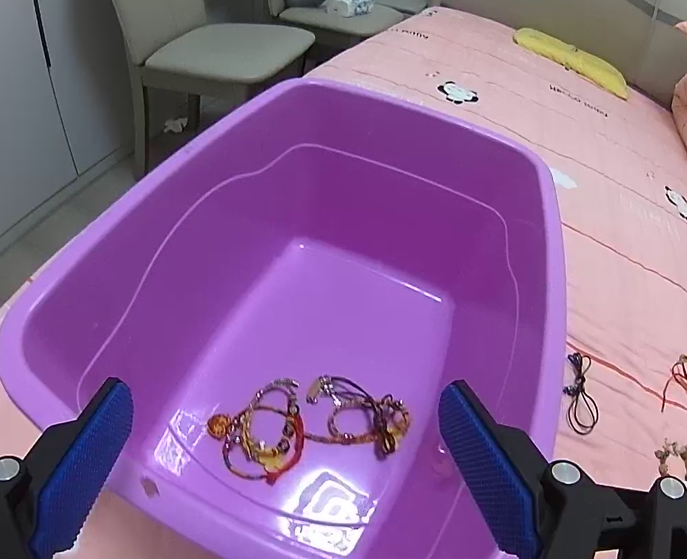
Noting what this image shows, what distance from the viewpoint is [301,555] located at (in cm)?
11.9

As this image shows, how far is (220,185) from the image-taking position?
0.987 ft

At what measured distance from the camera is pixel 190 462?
0.297 meters

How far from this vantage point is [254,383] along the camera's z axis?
0.353m

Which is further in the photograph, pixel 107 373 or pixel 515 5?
pixel 515 5

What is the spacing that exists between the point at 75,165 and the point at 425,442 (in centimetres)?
129.8

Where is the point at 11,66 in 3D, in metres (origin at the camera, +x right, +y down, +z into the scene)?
(-0.842, -0.558, 0.737)

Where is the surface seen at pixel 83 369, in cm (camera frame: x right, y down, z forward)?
(-14.6, 5.3, 20.4)

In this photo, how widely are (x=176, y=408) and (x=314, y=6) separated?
1.437 metres

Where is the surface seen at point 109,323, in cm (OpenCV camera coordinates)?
(-13.7, 2.7, 22.0)

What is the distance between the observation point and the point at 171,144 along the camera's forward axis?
1349 millimetres

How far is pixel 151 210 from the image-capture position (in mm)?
233

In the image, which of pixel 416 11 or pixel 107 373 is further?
pixel 416 11

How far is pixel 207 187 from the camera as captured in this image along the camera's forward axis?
285 millimetres

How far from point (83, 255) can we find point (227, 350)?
200mm

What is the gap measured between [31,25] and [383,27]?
106.2cm

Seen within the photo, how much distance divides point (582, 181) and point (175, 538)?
2.681 feet

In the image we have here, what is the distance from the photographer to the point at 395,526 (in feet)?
0.862

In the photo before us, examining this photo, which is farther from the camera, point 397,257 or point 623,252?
point 623,252

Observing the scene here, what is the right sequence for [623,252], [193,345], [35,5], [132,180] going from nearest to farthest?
[193,345], [623,252], [35,5], [132,180]

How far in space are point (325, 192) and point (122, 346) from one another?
0.862 feet

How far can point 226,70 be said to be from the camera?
34.43 inches

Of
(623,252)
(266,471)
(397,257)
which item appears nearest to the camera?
(266,471)
